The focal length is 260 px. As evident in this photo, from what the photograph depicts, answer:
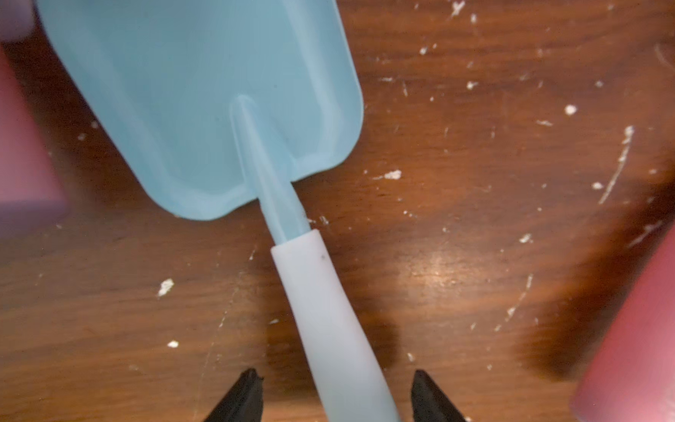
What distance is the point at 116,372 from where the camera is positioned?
99 mm

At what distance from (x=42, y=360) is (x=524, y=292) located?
19.6 cm

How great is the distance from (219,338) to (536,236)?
0.129 metres

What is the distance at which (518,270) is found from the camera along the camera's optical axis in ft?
0.332

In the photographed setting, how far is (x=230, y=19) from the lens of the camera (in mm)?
83

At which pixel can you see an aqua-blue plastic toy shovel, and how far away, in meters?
(204, 100), 0.086 meters

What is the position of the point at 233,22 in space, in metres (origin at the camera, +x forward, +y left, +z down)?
(0.083, 0.033, -0.055)

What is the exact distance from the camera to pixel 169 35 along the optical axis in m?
0.083

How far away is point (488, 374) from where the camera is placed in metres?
0.107

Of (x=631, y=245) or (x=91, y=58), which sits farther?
(x=631, y=245)

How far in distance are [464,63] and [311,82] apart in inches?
2.02

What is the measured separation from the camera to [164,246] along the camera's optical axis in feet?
0.303

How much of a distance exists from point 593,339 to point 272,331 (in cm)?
13.5

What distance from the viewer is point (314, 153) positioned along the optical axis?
0.294ft

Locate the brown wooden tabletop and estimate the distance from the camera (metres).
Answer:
[520, 298], 0.103 metres

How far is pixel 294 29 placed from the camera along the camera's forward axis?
0.084 m

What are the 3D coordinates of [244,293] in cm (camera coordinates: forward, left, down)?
(9.6, 3.6, 3.0)

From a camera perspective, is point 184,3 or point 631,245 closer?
point 184,3
